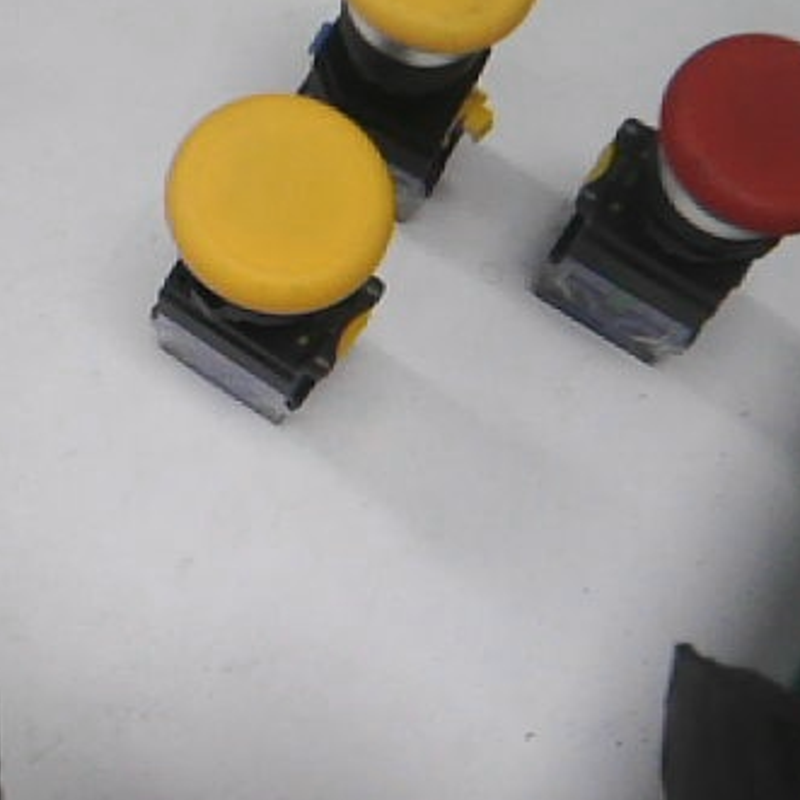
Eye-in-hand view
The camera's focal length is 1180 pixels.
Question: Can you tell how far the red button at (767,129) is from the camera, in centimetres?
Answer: approx. 20.9 cm

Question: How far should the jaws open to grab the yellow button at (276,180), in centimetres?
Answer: approx. 3.7 cm

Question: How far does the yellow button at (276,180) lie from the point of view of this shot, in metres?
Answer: approx. 0.195 m

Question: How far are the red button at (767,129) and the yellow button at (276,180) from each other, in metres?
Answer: approx. 0.087 m

